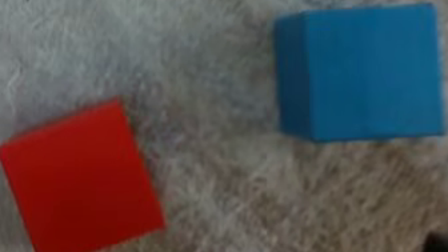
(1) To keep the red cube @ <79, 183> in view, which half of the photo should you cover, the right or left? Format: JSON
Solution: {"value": "right"}
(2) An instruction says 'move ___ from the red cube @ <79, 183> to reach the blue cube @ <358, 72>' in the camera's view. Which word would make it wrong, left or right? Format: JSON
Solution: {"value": "left"}
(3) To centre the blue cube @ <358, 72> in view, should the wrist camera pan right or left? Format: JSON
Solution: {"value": "right"}
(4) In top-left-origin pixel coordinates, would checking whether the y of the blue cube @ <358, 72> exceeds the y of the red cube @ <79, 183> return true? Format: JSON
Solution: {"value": "no"}
